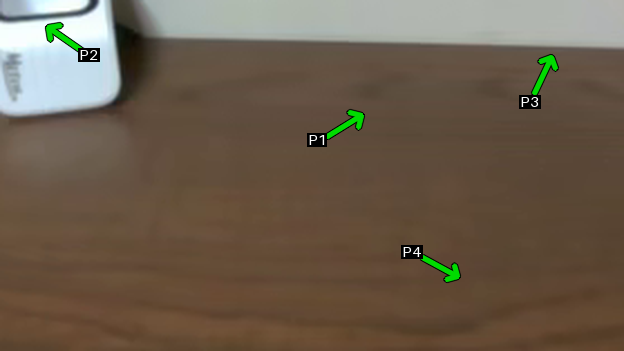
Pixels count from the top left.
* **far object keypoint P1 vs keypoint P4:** Keypoint P1.
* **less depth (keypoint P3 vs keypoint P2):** Keypoint P2.
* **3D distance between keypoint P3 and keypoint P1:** 0.180 metres.
